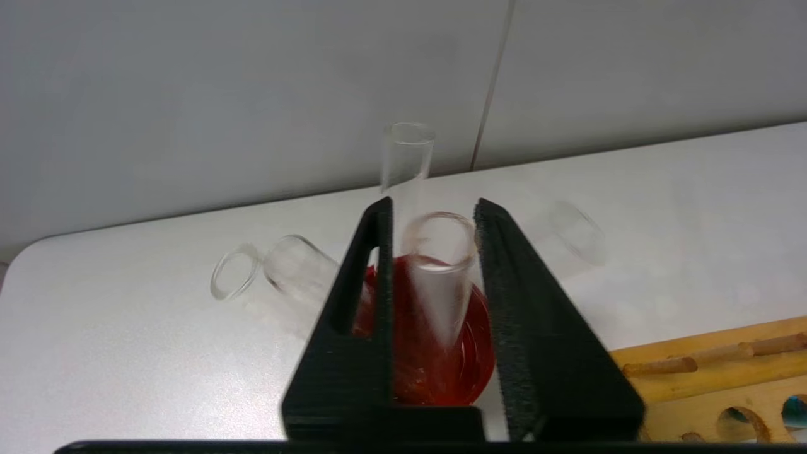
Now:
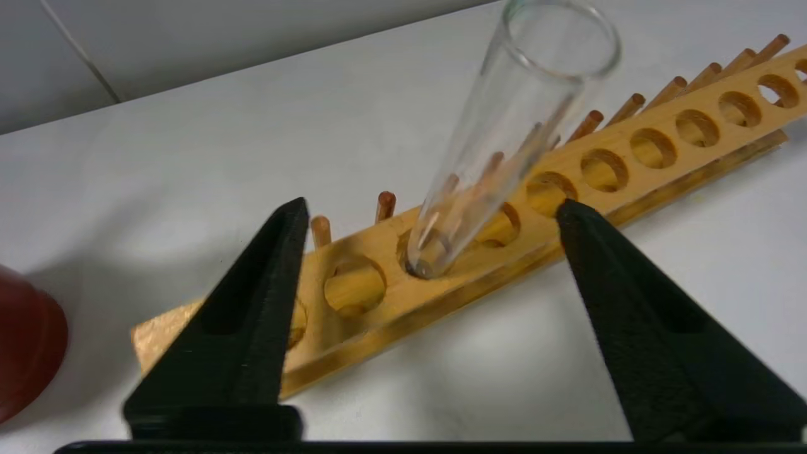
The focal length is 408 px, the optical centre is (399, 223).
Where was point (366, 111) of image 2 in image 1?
[691, 213]
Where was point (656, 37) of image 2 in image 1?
out of view
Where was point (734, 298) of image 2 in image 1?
out of view
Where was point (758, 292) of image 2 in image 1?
out of view
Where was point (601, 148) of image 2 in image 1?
out of view
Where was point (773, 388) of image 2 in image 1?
on the gripper
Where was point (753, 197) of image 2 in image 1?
out of view
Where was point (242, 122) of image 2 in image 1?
[583, 202]
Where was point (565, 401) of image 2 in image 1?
out of view
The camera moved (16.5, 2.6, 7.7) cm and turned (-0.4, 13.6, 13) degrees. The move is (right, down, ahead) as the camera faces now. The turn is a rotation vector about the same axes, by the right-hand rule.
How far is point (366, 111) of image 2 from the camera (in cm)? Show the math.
Match in image 1: (691, 213)
Lens distortion: small
With the camera's turn undone = (691, 213) rotated by (0.4, -13.6, -13) degrees = (556, 164)
Parallax in x = 556 − 366 = 190 px
Pixels from centre = 556 − 399 = 157 px
Depth = (focal length × move right − pixels from centre × move ahead) ÷ parallax = (408 × 16.5 − 157 × 7.7) ÷ 190 = (6732 − 1208.9) ÷ 190 = 5523.1 ÷ 190 = 29.1 cm
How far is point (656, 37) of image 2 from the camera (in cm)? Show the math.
Match in image 1: out of view, so can't triangulate
Depth ≈ 35.2 cm
